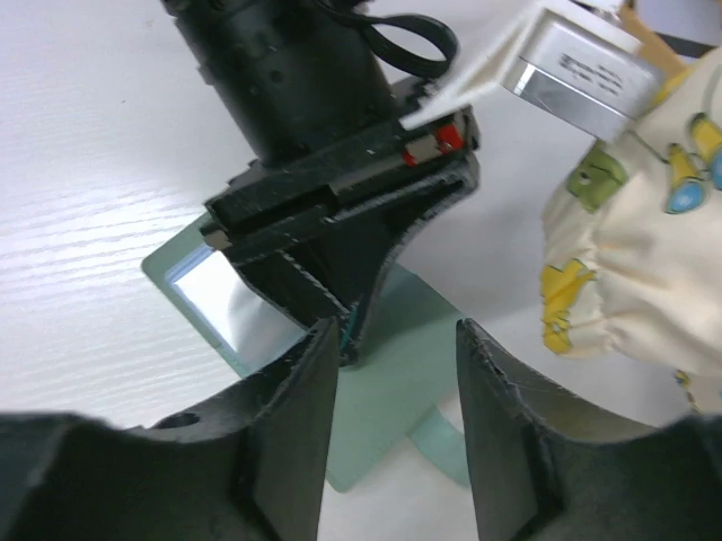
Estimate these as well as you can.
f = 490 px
Q: So how far is the surface at 23,107 from the surface at 685,250? Measure in cm. Just the number.
A: 31.1
Q: between the surface at 46,342 and the surface at 685,250 which is further from camera
A: surface at 46,342
Q: Tell me by how much the surface at 265,214 is farther from the camera than the surface at 644,160. Measure in cm. Just the number.
A: 3.3
Q: Is it the surface at 285,248 or the surface at 23,107 that's closer to the camera?
A: surface at 285,248
Q: Give me the depth of the surface at 448,486. Measure in cm. Just the number.
A: 26.1
